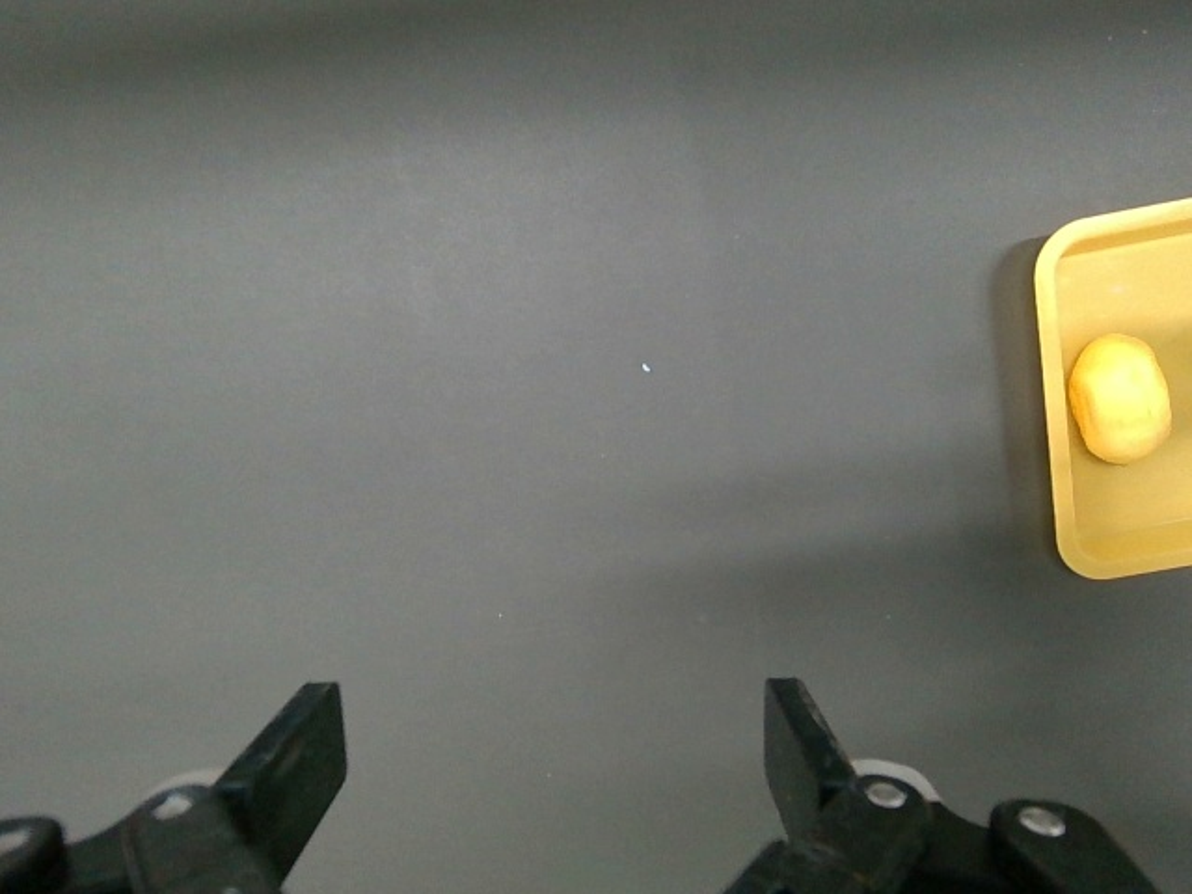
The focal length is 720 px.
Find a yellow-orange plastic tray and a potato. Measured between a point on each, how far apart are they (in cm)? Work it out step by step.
Yellow-orange plastic tray: at (1114, 270), depth ≈ 52.2 cm
Potato: at (1120, 399), depth ≈ 49.1 cm
Difference in the image plane ≈ 9.8 cm
Depth difference = 52.2 − 49.1 = 3.1 cm
Total distance = √(difference in the image plane² + depth difference²) = √(9.8² + 3.1²) = 10.3 cm
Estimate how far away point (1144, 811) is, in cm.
59.3
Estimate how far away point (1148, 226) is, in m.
0.499
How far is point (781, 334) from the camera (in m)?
0.534
